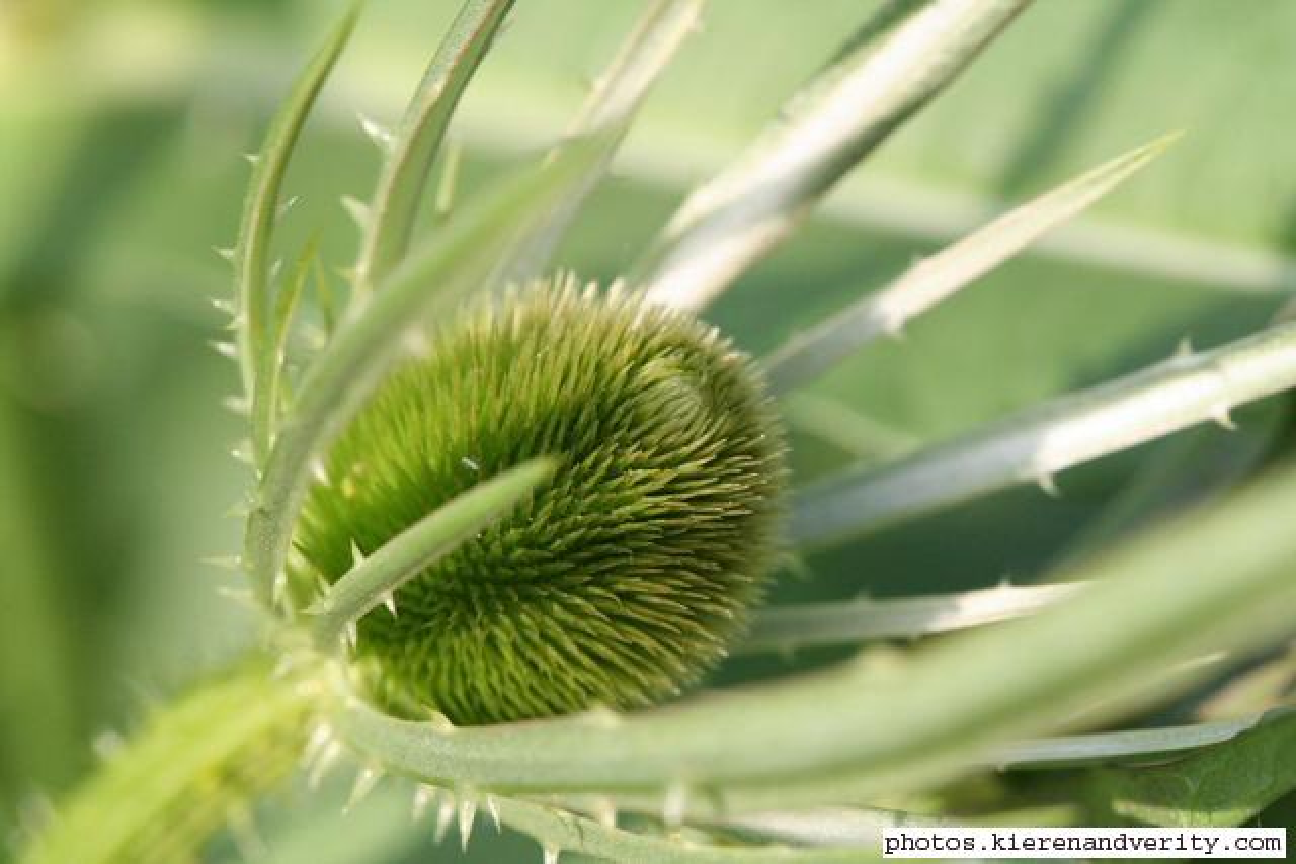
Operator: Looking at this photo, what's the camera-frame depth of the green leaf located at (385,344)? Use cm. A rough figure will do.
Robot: Around 14 cm.
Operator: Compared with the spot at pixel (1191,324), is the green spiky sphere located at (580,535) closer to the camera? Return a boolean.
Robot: True
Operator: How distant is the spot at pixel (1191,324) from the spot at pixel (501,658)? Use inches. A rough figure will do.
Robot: Around 4 in.
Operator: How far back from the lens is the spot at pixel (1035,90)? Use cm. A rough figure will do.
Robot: Around 25 cm.
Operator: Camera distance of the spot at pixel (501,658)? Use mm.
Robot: Around 181 mm.
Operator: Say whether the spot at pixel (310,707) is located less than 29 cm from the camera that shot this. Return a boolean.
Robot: True
